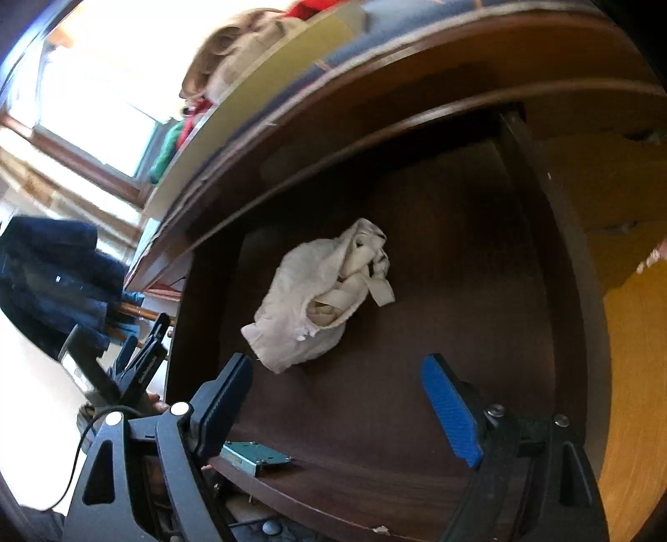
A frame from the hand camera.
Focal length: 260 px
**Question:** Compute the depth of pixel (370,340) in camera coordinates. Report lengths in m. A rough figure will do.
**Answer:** 0.21 meters

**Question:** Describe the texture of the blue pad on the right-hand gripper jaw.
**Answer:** It has a finely ridged or bumpy surface.

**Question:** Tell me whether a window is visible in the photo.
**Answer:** Yes, at the upper left.

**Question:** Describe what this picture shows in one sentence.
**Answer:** A gripper with two black jaws is held over an open dark wooden drawer containing a crumpled off-white cloth item, with a bright window and a dark blue garment off to the left.

